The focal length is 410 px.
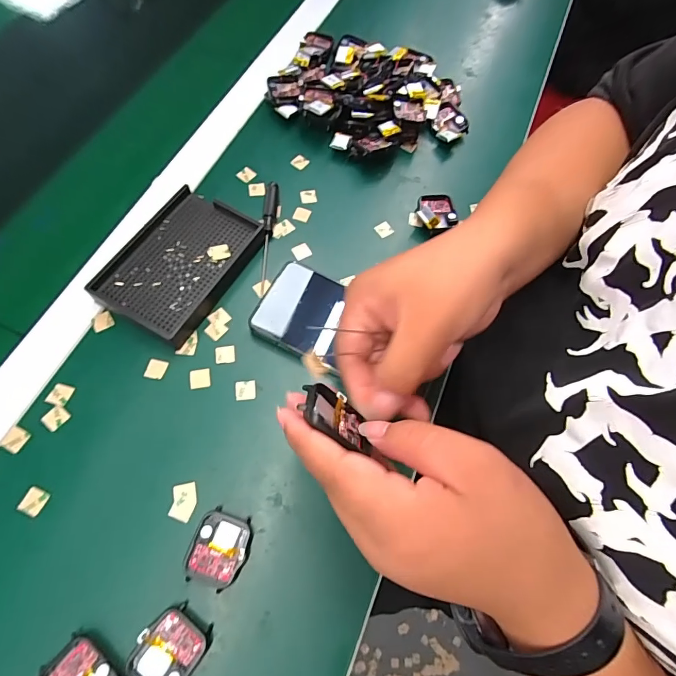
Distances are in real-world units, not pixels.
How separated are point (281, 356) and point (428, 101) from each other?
338 mm

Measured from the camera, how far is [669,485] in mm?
185

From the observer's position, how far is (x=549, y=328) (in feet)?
0.974

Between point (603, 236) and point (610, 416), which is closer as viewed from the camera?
point (610, 416)

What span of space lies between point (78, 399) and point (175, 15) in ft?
4.541

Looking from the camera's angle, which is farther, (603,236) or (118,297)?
(118,297)

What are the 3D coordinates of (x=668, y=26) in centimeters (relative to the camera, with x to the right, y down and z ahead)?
(65.9, -62.2, 81.7)

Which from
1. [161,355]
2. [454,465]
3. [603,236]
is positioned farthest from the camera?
[161,355]

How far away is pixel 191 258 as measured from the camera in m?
0.370

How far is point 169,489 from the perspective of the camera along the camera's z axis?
12.05 inches

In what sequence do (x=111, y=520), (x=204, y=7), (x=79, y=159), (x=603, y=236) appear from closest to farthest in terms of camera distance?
1. (x=603, y=236)
2. (x=111, y=520)
3. (x=79, y=159)
4. (x=204, y=7)

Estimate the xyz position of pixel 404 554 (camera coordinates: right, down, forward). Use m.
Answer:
(0.028, 0.092, 0.173)

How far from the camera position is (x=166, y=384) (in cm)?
33.7

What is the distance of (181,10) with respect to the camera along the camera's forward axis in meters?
1.227

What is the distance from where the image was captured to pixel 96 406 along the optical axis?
0.326 metres

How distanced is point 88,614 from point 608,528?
12.62 inches

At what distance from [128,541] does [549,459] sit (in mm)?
288

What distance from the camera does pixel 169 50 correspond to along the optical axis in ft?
4.322

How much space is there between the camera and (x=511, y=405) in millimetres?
285

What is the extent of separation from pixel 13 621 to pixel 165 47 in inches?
60.91

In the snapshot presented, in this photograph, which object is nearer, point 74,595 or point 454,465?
point 454,465

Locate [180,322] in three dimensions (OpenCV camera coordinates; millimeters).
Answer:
(-133, -13, 345)

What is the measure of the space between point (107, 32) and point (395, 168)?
1.206 metres
